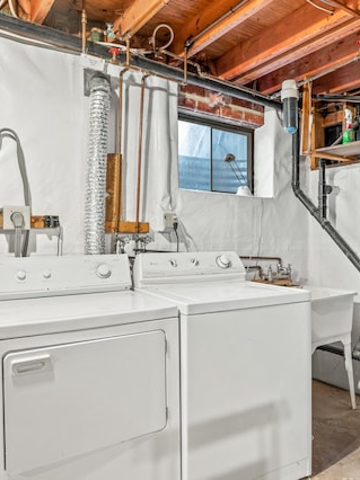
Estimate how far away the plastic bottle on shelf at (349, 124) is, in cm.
271.3
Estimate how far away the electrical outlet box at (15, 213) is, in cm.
199.2
